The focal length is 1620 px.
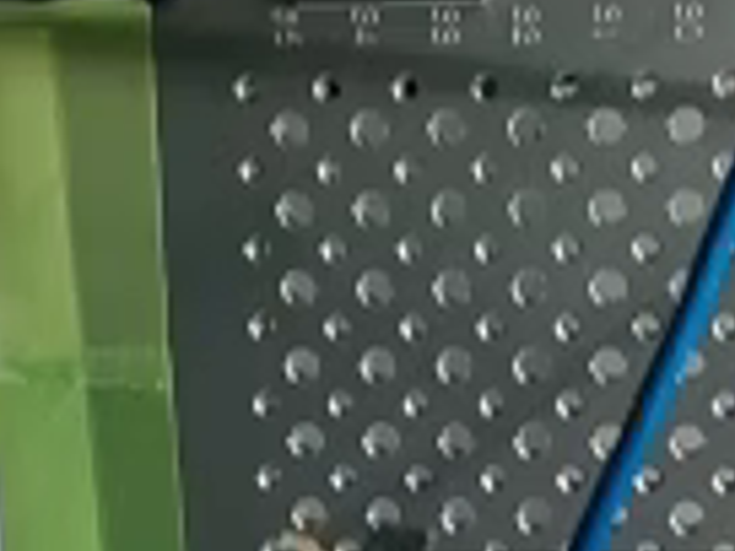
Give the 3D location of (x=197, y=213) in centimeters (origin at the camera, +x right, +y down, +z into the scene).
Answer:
(-4.3, -1.5, 42.8)

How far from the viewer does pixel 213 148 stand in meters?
0.43

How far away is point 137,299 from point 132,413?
3.0 centimetres

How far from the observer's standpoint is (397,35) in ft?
1.35

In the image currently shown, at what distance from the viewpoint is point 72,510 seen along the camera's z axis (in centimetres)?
44.5

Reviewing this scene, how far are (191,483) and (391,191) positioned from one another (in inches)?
3.72

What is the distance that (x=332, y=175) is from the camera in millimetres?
421

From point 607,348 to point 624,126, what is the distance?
5.6cm

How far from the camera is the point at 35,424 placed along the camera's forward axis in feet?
1.46

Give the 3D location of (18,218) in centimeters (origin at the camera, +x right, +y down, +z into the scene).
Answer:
(-8.9, -1.4, 43.9)

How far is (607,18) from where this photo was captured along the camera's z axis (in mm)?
401

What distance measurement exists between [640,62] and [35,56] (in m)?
0.15

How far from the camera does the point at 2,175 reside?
43.9cm

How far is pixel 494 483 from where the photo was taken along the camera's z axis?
0.42 metres

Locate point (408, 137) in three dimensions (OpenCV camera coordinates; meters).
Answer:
(0.010, -0.034, 0.415)

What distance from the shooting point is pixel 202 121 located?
1.397ft
